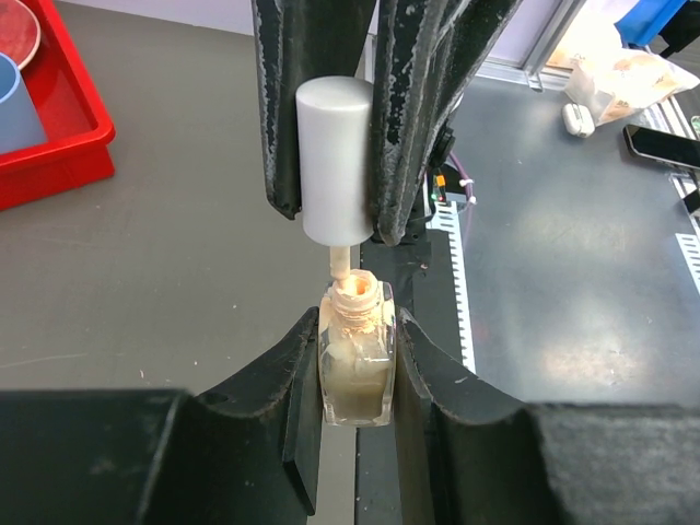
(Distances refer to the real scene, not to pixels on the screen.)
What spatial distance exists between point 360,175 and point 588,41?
848 millimetres

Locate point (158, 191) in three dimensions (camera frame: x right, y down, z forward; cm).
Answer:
(-23.3, -8.4, 50.2)

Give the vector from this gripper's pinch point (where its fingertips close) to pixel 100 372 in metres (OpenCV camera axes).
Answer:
(-0.241, 0.084, 0.249)

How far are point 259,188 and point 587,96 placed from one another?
54.9 cm

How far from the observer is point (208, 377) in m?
0.41

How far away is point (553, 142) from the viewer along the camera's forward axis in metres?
0.67

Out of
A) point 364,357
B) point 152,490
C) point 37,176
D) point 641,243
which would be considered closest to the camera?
point 152,490

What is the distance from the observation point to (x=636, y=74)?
703 millimetres

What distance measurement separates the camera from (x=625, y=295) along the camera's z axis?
0.55 meters

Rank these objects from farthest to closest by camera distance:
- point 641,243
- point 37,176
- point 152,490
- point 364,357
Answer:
point 641,243, point 37,176, point 364,357, point 152,490

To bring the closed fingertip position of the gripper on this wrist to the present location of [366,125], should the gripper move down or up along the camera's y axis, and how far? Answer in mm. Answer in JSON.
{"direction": "up", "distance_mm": 44}

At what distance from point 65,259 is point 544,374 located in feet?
1.75

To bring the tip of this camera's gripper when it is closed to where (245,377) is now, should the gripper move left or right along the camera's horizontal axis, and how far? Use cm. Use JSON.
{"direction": "left", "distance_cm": 2.3}

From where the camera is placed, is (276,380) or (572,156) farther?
(572,156)

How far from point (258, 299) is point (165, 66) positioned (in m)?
0.39

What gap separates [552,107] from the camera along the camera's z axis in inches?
28.19

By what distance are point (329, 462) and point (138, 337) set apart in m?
0.22

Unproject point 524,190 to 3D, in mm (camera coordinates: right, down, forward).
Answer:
(242, -104, 610)

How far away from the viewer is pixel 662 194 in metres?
0.66

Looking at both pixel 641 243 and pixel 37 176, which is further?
pixel 641 243

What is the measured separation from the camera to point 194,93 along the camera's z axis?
0.59 m

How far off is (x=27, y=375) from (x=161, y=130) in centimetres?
32.2

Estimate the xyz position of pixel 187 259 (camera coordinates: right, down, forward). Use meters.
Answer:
(-0.185, -0.004, 0.468)

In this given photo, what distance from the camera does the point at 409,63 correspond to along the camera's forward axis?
0.226 feet

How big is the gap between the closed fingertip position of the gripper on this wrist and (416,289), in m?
0.36

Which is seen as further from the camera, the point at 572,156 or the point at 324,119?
the point at 572,156

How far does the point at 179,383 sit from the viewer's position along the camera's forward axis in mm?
405
